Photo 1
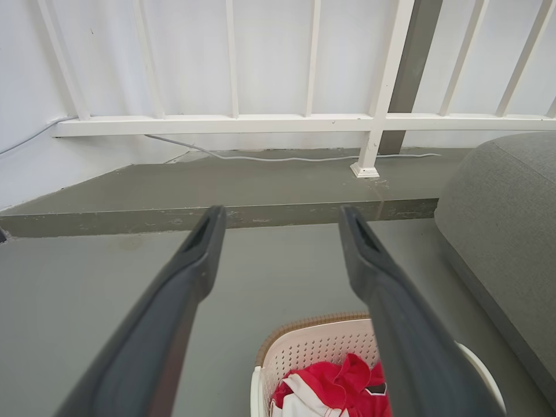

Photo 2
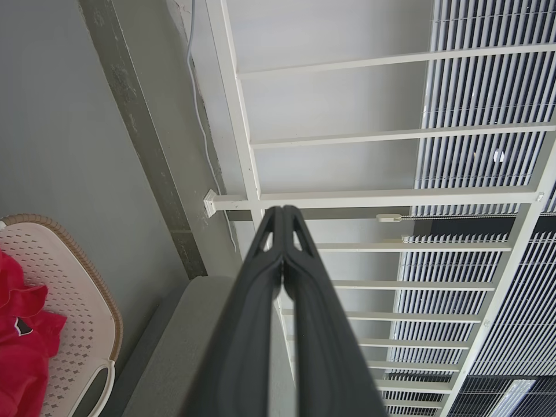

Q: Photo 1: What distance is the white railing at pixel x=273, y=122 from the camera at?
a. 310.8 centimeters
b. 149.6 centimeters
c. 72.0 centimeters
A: c.
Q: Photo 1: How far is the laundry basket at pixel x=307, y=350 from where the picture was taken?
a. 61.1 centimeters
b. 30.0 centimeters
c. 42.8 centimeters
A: c.
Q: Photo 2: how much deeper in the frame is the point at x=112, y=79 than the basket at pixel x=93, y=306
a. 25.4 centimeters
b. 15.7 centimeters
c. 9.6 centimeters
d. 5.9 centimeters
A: b.
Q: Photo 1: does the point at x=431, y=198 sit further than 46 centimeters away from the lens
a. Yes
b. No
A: a.
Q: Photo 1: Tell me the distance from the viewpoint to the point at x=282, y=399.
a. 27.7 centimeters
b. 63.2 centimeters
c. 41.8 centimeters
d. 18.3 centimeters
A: c.
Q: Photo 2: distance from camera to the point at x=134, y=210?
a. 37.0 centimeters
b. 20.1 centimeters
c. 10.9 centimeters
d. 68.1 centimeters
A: d.
